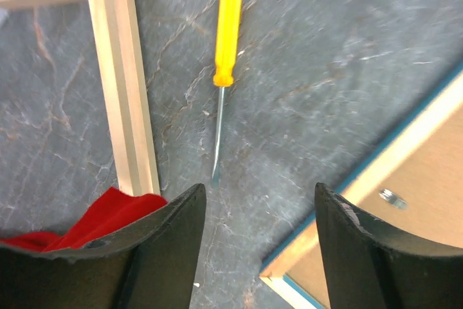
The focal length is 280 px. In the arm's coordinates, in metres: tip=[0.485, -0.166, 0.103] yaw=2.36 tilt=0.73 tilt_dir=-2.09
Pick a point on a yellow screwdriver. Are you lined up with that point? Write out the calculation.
Yellow screwdriver: at (227, 51)
Spot straight below the gripper: (286, 156)
Offset right in the picture ≈ -0.044 m
Offset up in the picture ≈ 0.086 m
Picture right, in the arm's axes = (cos(yaw), sin(yaw)) = (cos(2.36), sin(2.36)) = (-0.710, 0.704)
Picture up, in the arm's axes = (-sin(yaw), cos(yaw)) = (-0.704, -0.710)
Move = offset right × picture right + offset up × picture up = -0.044 × (-0.710, 0.704) + 0.086 × (-0.704, -0.710) = (-0.029, -0.092) m
New position = tip + move = (0.485, -0.166) + (-0.029, -0.092) = (0.456, -0.258) m
Distance to move = √((-0.029)² + (-0.092)²) = 0.096 m
Lined up (within 0.02 m)? 0.096 ≥ 0.02, so no
